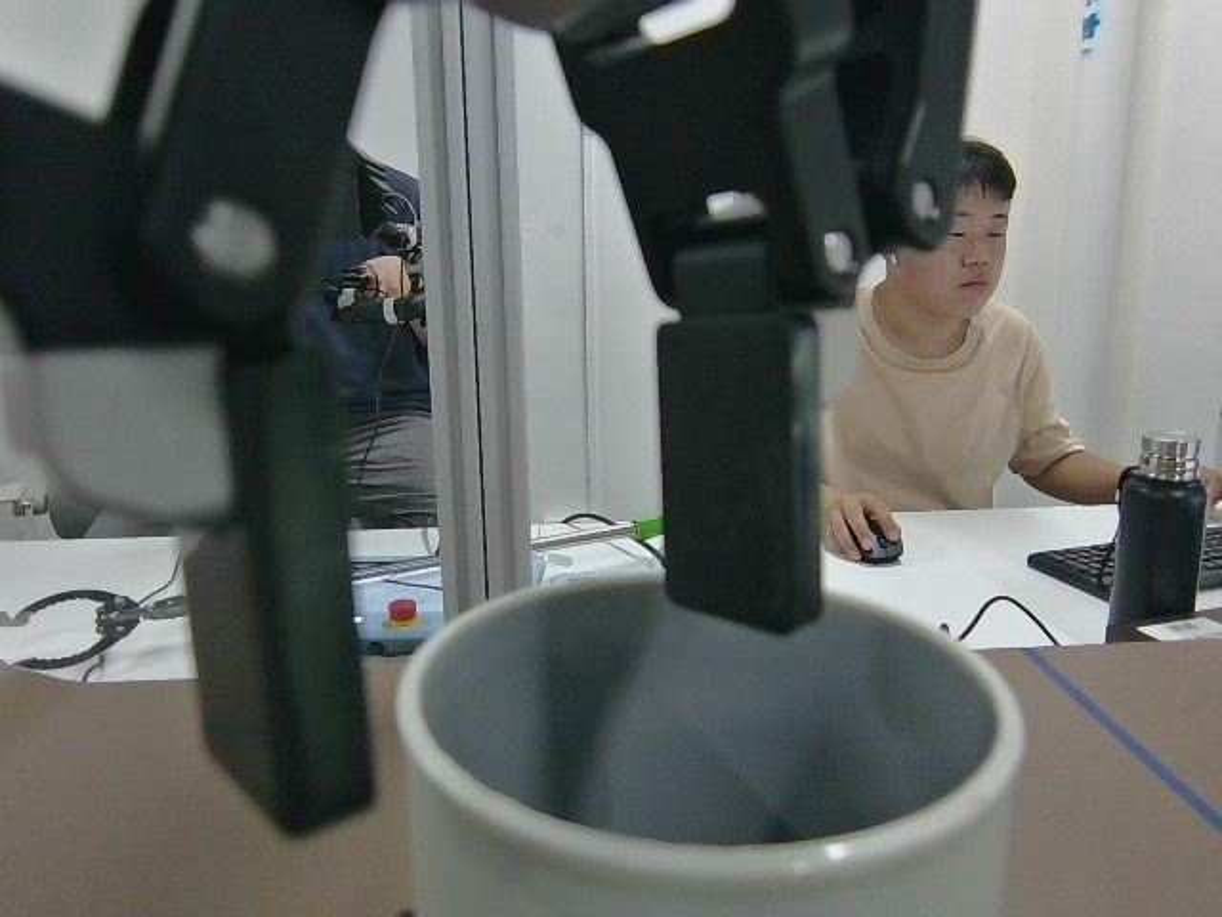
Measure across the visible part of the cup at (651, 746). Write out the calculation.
True span ~ 7.8 cm
Opposite edges: (405, 746), (1022, 746)
Span in pixels = 1022 - 405 = 617 px
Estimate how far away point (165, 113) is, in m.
0.074
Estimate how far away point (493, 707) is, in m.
0.148
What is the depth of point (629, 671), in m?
0.160
